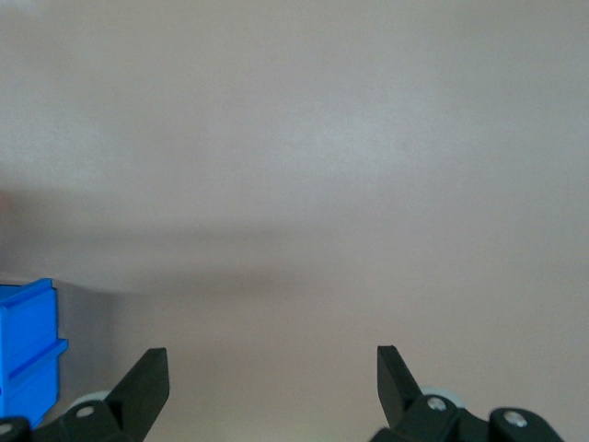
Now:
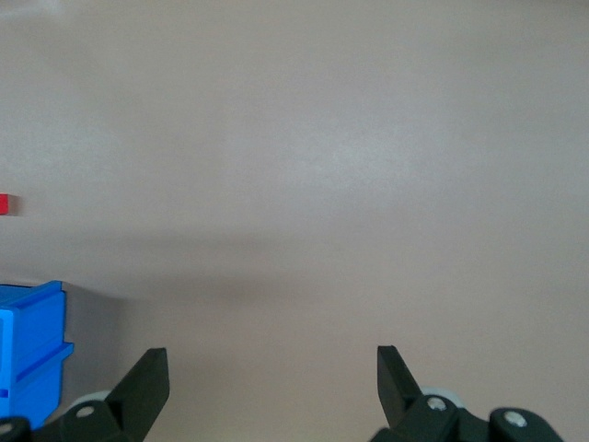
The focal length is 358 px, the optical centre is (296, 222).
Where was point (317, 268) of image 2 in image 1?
[306, 254]
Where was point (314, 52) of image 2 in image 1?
[292, 34]
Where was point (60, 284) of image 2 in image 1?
[50, 281]
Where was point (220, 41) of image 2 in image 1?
[196, 27]
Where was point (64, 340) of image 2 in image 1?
[58, 336]
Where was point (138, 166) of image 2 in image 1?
[120, 159]
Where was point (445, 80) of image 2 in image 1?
[429, 56]
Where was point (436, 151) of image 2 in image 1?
[422, 130]
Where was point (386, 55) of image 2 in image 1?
[366, 33]
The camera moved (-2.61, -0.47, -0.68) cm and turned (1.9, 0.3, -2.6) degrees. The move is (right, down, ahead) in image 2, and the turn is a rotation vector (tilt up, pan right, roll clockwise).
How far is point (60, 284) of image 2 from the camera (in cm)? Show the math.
In image 1: (50, 281)
Lens distortion: small
Without the rotation = (50, 281) rotated by (-1.9, -0.3, 2.6) degrees = (43, 282)
Disparity in x = 43 - 60 = -17 px
Pixels from centre = 43 - 296 = -253 px
Depth = (focal length * move right - pixels from centre * move ahead) / disparity = (358 * (-2.61) - (-253) * (-0.68)) / (-17) = (-934.38 - 172.04) / (-17) = -1106.42 / (-17) = 65.1 cm
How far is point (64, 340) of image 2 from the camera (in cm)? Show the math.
In image 1: (58, 336)
Lens distortion: small
Without the rotation = (58, 336) rotated by (-1.9, -0.3, 2.6) degrees = (47, 338)
Disparity in x = 47 - 64 = -17 px
Pixels from centre = 47 - 296 = -249 px
Depth = (focal length * move right - pixels from centre * move ahead) / disparity = (358 * (-2.61) - (-249) * (-0.68)) / (-17) = (-934.38 - 169.32) / (-17) = -1103.7 / (-17) = 64.9 cm
